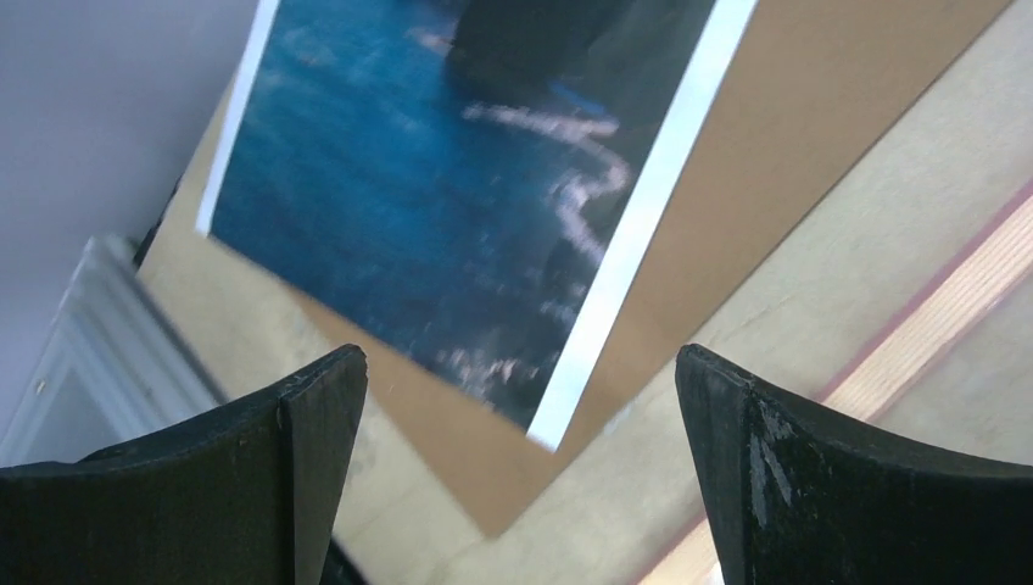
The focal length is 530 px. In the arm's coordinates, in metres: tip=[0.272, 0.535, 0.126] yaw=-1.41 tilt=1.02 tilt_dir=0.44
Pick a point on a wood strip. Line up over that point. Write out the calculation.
Wood strip: at (992, 265)
Spot straight below the gripper: (619, 346)
Offset right in the image ~ 0.140 m
Offset up in the image ~ 0.031 m
Image right, in the arm's axes = (cos(yaw), sin(yaw)) = (cos(-1.41), sin(-1.41)) = (0.160, -0.987)
Image up, in the arm's axes = (-sin(yaw), cos(yaw)) = (0.987, 0.160)
Move = offset right * image right + offset up * image up = 0.140 * (0.160, -0.987) + 0.031 * (0.987, 0.160) = (0.053, -0.133) m
Target = tip + move = (0.272, 0.535) + (0.053, -0.133) = (0.325, 0.402) m
Distance to move = sqrt(0.053**2 + (-0.133)**2) = 0.143 m
Lined up before the move (within 0.02 m)? 0.143 >= 0.02, so no
